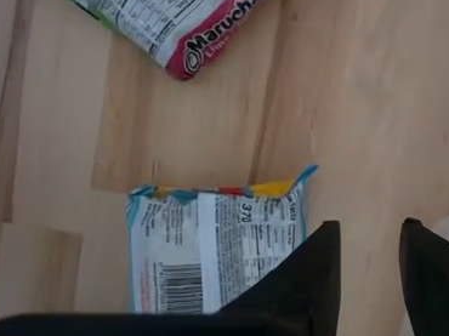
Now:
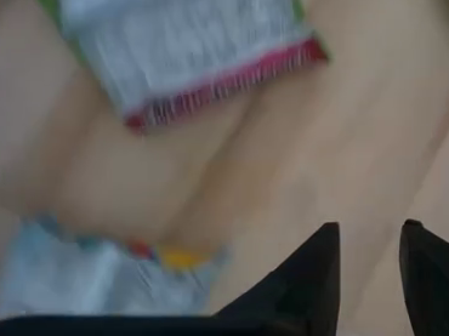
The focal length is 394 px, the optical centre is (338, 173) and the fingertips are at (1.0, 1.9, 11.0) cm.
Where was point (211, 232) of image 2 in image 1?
[293, 153]
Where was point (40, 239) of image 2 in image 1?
[146, 205]
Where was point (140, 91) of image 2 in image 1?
[170, 33]
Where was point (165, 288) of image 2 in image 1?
[266, 215]
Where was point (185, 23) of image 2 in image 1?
out of view
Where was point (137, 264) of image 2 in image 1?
[235, 203]
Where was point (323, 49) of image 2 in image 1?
out of view
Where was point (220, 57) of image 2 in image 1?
out of view
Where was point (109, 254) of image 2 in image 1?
[207, 201]
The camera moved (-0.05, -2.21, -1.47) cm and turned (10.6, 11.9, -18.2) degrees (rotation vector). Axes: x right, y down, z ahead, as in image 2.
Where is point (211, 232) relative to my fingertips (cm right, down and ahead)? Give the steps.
Same point in image 1: (293, 153)
Lens distortion: small
With the camera's turn undone = (293, 153) rotated by (-10.6, -11.9, 18.2) degrees = (205, 199)
Disparity in y = 199 - 232 = -33 px
Pixels from centre = 199 - 173 = 26 px
Depth = (focal length * move down - pixels from centre * move ahead) / disparity = (394 * (-2.21) - 26 * (-1.47)) / (-33) = (-870.74 - (-38.22)) / (-33) = -832.52 / (-33) = 25.2 cm
Right of the camera = (x - centre x) * depth / focal length = (211 - 338) * 25.2 / 394 = -8.1 cm
Down from the camera = (y - centre y) * depth / focal length = (232 - 173) * 25.2 / 394 = 3.8 cm
Offset = (right, down, depth) - fingertips = (-8.1, 3.8, 25.2) - (1.0, 1.9, 11.0) = (-9.1, 1.9, 14.2) cm
If I closed now, would that point be between the fingertips? no
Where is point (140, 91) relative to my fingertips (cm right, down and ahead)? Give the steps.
Same point in image 1: (170, 33)
Lens distortion: small
With the camera's turn undone = (170, 33) rotated by (-10.6, -11.9, 18.2) degrees = (124, 40)
Disparity in y = 40 - 91 = -51 px
Pixels from centre = 40 - 173 = -133 px
Depth = (focal length * move down - pixels from centre * move ahead) / disparity = (394 * (-2.21) - (-133) * (-1.47)) / (-51) = (-870.74 - 195.51) / (-51) = -1066.25 / (-51) = 20.9 cm
Right of the camera = (x - centre x) * depth / focal length = (140 - 338) * 20.9 / 394 = -10.5 cm
Down from the camera = (y - centre y) * depth / focal length = (91 - 173) * 20.9 / 394 = -4.3 cm
Offset = (right, down, depth) - fingertips = (-10.5, -4.3, 20.9) - (1.0, 1.9, 11.0) = (-11.5, -6.2, 9.9) cm
If I closed now, would that point be between the fingertips? no
